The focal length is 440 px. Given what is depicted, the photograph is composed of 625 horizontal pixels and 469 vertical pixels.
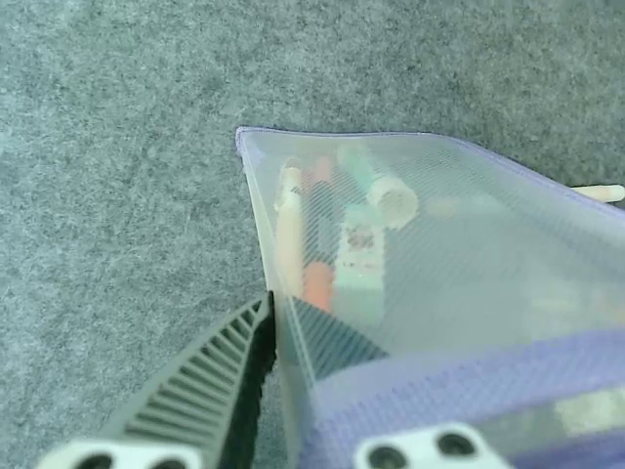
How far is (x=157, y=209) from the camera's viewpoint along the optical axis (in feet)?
0.813

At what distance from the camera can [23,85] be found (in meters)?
0.230

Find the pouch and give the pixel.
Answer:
(439,265)

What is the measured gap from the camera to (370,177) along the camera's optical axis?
22.9 cm

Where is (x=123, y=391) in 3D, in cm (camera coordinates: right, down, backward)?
(-10.6, 8.9, -25.2)

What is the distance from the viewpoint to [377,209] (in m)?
0.213

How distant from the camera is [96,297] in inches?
9.66

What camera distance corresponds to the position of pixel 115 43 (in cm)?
23.7

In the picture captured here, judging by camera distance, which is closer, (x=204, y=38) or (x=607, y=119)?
(x=204, y=38)

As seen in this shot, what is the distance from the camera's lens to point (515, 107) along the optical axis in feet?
0.929

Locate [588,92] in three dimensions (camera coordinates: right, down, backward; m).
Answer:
(0.184, -0.094, -0.292)

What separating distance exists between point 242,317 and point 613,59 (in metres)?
0.315

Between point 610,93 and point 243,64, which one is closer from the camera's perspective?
point 243,64

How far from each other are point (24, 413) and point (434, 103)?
0.974 feet

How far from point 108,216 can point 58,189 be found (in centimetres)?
2.9

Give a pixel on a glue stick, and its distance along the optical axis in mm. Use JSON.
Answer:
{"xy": [391, 198], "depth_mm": 219}

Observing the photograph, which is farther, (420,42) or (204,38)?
(420,42)

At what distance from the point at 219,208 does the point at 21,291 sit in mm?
113

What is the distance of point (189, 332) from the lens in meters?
0.256
